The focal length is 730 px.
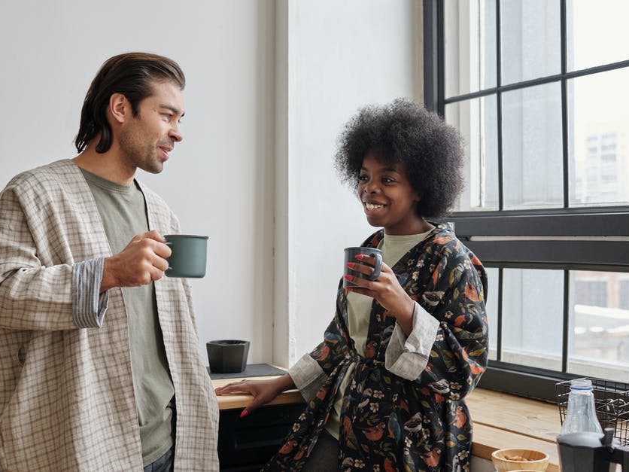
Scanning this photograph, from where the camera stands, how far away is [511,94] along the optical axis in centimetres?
255

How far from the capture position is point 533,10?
2461 millimetres

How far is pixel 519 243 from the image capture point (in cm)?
241

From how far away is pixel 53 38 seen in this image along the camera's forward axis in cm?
231

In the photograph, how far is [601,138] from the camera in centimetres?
221

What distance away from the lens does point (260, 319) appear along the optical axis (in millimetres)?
2642

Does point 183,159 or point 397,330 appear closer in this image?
point 397,330

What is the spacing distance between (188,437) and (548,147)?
1476mm

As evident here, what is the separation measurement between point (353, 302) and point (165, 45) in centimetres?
115

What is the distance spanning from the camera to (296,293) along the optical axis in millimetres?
2620

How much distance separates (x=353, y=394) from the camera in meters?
1.85

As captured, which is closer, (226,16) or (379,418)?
(379,418)

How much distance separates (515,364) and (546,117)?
85 centimetres

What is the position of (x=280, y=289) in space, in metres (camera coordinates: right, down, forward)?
(-0.12, 0.19, 2.62)

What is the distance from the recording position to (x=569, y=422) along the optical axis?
1459mm

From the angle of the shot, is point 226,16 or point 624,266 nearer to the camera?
point 624,266

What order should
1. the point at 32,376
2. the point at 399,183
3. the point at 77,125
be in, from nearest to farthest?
the point at 32,376
the point at 399,183
the point at 77,125

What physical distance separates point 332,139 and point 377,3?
0.58 metres

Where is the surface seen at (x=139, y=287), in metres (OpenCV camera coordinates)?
(-0.42, 0.12, 1.77)

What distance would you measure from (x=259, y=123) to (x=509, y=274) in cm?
104

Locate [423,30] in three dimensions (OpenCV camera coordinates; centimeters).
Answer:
(43, -82, 289)

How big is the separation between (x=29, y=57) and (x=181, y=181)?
597mm

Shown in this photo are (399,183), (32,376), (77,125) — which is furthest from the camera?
(77,125)
